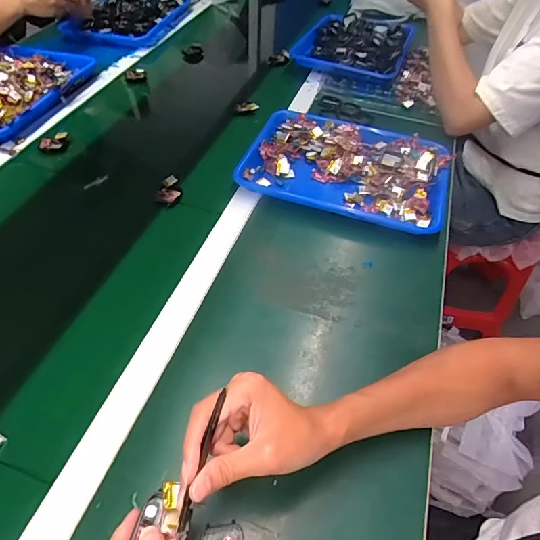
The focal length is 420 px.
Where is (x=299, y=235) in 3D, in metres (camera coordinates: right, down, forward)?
(0.045, -0.053, 0.642)

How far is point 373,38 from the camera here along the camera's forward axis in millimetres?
1017

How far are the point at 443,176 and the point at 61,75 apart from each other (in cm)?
79.4

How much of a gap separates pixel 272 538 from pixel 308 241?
15.14 inches

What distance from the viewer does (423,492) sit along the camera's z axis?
391 mm

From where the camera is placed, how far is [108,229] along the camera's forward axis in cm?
78.1

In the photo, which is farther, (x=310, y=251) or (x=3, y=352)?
(x=3, y=352)

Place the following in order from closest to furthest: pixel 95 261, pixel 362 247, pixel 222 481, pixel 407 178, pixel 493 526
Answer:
1. pixel 222 481
2. pixel 493 526
3. pixel 362 247
4. pixel 407 178
5. pixel 95 261

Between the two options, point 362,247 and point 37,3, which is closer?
point 362,247

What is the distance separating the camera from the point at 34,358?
2.641 ft

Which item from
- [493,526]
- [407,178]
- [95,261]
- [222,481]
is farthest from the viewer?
[95,261]

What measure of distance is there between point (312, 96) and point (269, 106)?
0.20 metres

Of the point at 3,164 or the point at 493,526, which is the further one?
the point at 3,164

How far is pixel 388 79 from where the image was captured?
2.991 ft

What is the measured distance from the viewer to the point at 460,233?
100.3cm

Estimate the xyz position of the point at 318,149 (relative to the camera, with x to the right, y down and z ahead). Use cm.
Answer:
(8.5, -21.2, 73.3)

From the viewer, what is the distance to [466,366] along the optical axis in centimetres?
42.2

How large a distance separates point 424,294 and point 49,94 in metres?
0.76

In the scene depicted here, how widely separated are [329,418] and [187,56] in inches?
37.82

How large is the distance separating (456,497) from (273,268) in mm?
746

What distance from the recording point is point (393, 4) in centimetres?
117.7

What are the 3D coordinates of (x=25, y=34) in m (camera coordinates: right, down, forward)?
(-0.693, -0.668, 1.176)

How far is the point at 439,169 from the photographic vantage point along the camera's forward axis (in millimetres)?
700
